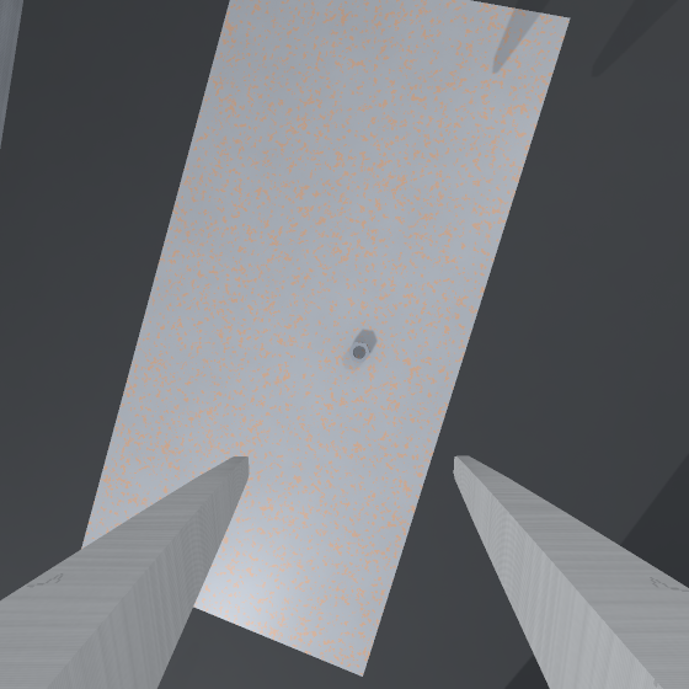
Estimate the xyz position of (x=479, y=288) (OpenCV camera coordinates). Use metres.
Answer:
(0.112, -0.046, 0.252)

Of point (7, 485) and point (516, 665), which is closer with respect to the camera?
point (516, 665)

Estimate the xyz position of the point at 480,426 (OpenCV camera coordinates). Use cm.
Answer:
(11.3, 6.8, 25.3)

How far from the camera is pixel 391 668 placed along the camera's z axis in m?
0.263

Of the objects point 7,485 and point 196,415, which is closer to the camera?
point 196,415

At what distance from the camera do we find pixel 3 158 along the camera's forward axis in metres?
0.298

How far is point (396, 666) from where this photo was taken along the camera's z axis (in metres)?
0.262

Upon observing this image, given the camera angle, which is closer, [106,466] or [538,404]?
[538,404]

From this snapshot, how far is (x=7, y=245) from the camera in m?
0.299

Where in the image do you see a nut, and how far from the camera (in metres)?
(352, 354), 0.255 metres

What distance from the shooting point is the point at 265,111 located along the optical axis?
0.270m

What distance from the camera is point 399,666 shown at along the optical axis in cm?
26.2

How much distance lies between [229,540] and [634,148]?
47.2 centimetres

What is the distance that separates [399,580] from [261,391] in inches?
7.93

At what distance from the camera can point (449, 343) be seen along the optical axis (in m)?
0.255

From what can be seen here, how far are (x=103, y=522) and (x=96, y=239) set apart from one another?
0.884 ft

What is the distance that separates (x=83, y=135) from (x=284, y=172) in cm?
20.2

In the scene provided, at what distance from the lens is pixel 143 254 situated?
28.4 cm
